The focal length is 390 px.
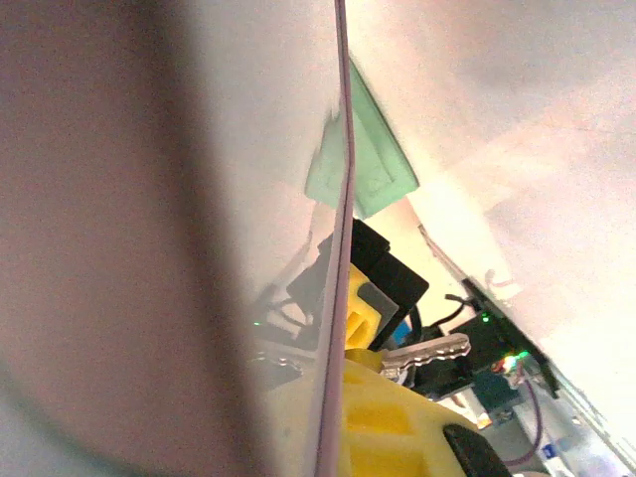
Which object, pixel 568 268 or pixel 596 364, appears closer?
pixel 568 268

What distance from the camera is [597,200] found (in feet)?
0.508

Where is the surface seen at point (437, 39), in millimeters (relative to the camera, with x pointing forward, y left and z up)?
(209, -67, 107)

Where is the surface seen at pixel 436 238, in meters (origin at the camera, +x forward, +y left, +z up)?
(0.680, -0.213, -0.004)

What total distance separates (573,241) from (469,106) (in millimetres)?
92

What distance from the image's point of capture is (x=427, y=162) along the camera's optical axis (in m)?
0.407

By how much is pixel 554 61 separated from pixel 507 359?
44.0cm

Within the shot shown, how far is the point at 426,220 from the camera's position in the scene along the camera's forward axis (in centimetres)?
67.5

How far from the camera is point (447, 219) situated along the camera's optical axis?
482 millimetres

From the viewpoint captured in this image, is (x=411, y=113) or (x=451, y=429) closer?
(x=451, y=429)

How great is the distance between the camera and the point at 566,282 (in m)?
0.232

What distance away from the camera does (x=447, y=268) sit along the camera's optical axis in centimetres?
70.8

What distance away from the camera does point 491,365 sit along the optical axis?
48.2 centimetres

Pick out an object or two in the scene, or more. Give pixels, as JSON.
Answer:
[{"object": "key", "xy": [428, 350]}]

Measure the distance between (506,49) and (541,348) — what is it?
0.343 metres

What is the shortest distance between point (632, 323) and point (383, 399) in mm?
179

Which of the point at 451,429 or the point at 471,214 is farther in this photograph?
the point at 471,214

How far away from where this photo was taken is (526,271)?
0.977ft
